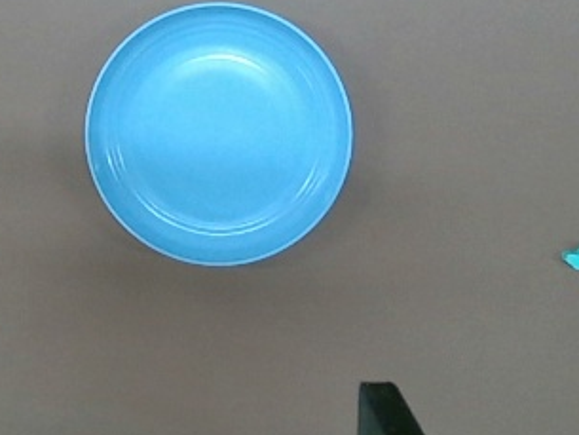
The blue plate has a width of 7.8 inches.
